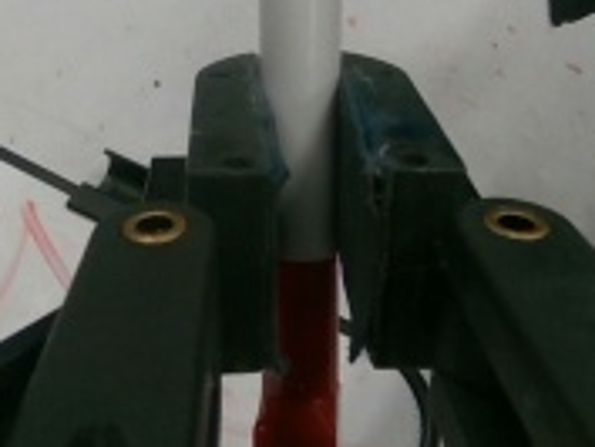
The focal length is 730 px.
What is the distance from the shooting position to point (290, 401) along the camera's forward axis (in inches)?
3.52

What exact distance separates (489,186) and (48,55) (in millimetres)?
129

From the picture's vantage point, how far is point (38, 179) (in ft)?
0.562

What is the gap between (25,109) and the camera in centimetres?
19.1

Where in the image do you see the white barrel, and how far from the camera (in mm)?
[297,15], 80 mm

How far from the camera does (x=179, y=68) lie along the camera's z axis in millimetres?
208

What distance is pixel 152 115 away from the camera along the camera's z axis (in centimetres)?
19.5

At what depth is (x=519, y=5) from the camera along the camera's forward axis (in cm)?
25.2

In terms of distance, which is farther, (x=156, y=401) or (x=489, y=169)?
(x=489, y=169)

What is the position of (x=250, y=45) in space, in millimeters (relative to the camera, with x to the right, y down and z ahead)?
(-15, -55, 219)

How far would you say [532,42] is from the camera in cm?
24.0

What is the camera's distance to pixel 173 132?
19.2 cm

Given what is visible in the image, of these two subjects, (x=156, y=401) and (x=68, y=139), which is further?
(x=68, y=139)

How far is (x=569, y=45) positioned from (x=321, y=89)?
0.611ft

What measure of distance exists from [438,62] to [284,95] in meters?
0.155

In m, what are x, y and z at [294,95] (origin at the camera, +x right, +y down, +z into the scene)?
(0.000, -0.015, 0.082)

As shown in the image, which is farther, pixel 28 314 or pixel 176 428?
pixel 28 314

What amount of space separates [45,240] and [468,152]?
0.374 ft
